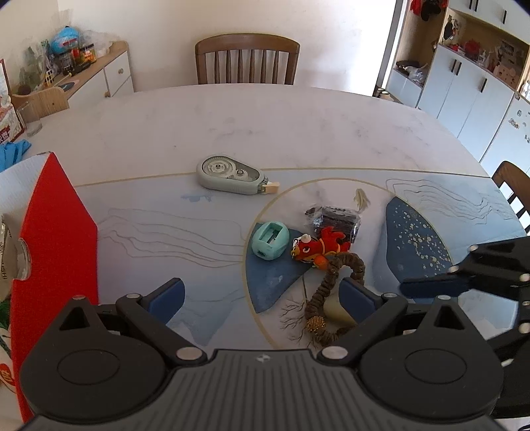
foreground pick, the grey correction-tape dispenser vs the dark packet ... dark packet
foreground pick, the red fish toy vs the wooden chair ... red fish toy
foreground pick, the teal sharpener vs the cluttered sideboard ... teal sharpener
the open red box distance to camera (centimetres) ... 13.5
